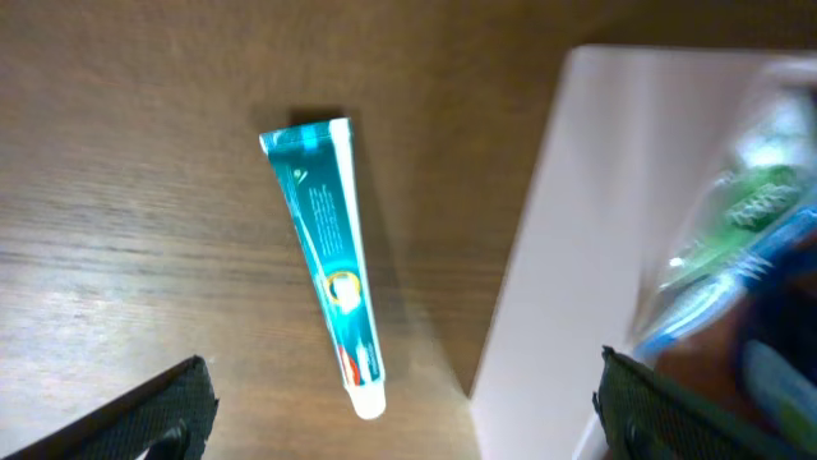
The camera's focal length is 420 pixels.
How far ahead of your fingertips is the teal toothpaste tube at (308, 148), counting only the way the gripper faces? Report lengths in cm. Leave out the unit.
9.1
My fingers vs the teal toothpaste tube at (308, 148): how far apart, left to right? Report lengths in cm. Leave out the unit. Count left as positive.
3.9
